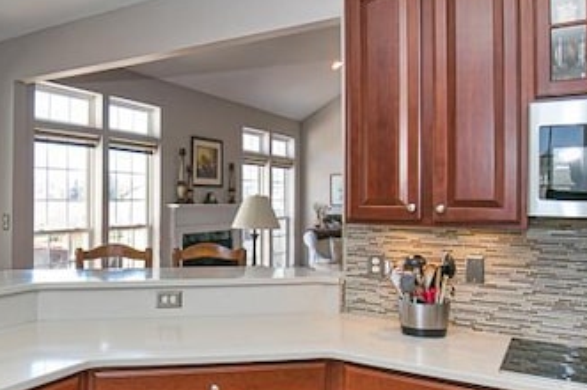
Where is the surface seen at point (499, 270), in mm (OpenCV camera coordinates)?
(839, 316, 2567)

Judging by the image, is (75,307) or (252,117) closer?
(75,307)

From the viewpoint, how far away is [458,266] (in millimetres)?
2629

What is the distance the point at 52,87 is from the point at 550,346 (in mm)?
4280

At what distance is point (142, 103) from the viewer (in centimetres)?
588

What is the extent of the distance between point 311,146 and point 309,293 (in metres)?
7.40

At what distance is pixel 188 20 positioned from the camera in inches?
129

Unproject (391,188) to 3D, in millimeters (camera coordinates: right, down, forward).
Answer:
(380, -26, 2406)

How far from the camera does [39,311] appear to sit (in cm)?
231

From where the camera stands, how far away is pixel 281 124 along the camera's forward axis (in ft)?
30.2

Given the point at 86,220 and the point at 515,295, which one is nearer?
the point at 515,295

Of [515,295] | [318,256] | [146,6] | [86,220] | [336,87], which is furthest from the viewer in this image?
[336,87]

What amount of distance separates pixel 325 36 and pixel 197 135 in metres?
2.19

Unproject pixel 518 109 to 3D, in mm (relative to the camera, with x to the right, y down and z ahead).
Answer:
(788, -312, 2203)

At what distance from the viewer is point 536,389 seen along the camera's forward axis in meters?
1.89

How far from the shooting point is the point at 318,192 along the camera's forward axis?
32.8 feet

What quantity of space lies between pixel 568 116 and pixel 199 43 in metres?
1.97

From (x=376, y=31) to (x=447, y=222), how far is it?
0.84m

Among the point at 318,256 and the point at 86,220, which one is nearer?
the point at 86,220

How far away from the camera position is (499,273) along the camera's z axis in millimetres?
2567

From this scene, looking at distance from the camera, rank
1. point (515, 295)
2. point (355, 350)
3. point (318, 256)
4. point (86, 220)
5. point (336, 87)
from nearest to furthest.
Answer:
1. point (355, 350)
2. point (515, 295)
3. point (86, 220)
4. point (318, 256)
5. point (336, 87)

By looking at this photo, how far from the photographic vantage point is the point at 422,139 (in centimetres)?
234

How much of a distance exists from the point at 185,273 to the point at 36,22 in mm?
2279
